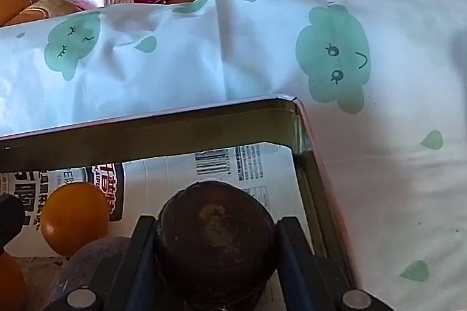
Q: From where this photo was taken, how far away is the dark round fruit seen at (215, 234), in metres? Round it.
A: around 0.11 metres
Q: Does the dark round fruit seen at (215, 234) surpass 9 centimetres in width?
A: no
